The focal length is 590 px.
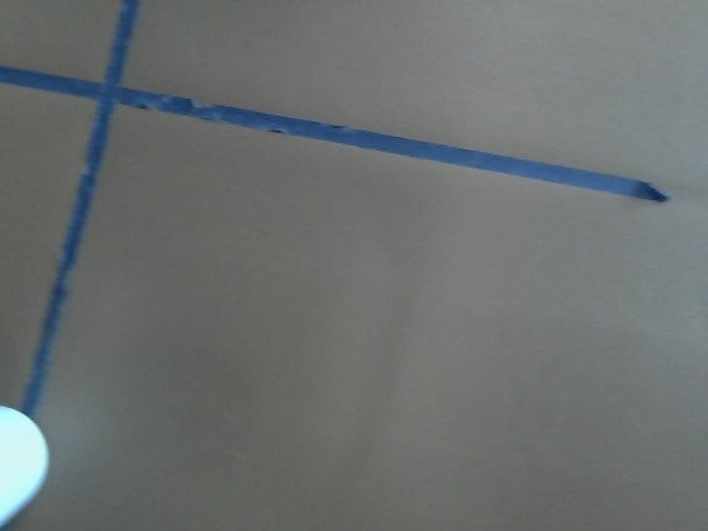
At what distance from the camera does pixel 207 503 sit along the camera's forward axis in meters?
0.317

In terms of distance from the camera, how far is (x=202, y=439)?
1.047 ft

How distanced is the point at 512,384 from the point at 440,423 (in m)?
0.045

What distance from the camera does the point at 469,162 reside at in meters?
0.330

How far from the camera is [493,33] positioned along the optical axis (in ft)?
1.101

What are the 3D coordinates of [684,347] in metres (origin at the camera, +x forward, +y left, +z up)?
(0.322, -0.184, -0.046)

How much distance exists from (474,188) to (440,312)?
0.238ft

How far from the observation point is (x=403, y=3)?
13.26 inches

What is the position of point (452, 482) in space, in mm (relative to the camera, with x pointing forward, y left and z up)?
(317, -54, -117)

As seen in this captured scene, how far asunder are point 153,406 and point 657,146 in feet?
1.040

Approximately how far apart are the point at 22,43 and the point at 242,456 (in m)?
0.263

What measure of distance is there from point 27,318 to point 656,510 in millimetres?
359

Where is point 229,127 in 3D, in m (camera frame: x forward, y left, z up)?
(0.331, 0.070, 0.078)

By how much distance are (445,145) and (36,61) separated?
0.237 metres

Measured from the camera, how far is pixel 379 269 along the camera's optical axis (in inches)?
12.82

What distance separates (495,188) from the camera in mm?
329

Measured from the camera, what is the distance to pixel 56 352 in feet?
1.057

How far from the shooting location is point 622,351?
322 millimetres
